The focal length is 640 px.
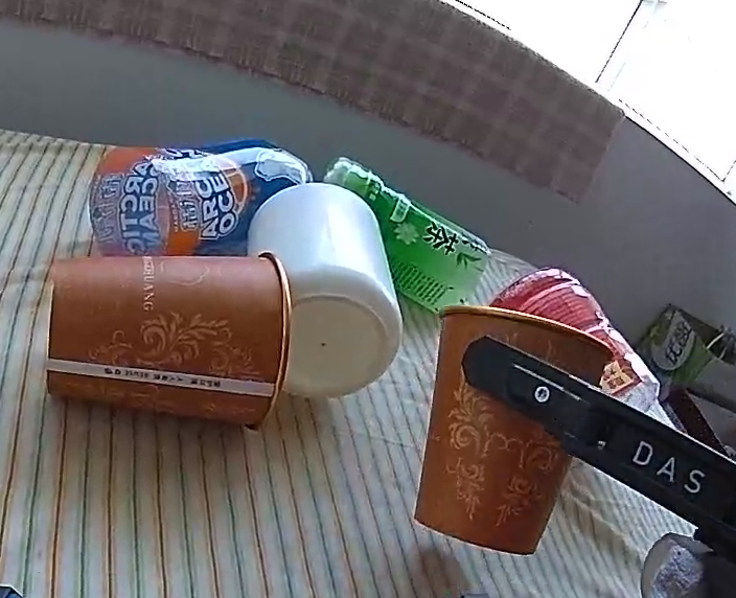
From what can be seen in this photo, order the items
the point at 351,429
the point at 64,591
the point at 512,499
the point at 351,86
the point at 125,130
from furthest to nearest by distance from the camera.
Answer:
the point at 351,86 → the point at 125,130 → the point at 351,429 → the point at 512,499 → the point at 64,591

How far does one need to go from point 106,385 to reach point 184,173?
5.03 inches

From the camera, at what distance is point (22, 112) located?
0.48 m

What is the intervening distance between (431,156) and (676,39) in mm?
1334

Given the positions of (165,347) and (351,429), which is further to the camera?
(351,429)

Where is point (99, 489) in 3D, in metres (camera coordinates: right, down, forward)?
(-0.093, 0.066, 0.205)

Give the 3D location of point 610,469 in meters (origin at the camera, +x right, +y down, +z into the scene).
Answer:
(0.066, 0.042, 0.160)

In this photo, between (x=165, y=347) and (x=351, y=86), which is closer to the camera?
(x=165, y=347)

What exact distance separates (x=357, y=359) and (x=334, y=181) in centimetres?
15.2

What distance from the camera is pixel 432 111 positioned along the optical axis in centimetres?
61.4

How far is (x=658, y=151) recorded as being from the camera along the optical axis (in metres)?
0.72

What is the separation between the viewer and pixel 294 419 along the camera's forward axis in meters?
0.28

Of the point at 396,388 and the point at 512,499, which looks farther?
the point at 396,388

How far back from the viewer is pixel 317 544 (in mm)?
233

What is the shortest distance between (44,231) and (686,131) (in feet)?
6.17

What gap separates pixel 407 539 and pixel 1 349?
0.19m

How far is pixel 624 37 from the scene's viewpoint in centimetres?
149.3

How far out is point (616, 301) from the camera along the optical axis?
869mm

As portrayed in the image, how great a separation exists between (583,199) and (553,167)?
7.0 centimetres

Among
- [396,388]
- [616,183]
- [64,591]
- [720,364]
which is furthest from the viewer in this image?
[720,364]

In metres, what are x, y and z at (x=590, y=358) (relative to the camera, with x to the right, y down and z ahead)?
(0.081, 0.018, 0.224)

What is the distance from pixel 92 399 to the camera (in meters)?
0.22

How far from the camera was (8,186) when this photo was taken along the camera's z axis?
0.34 meters
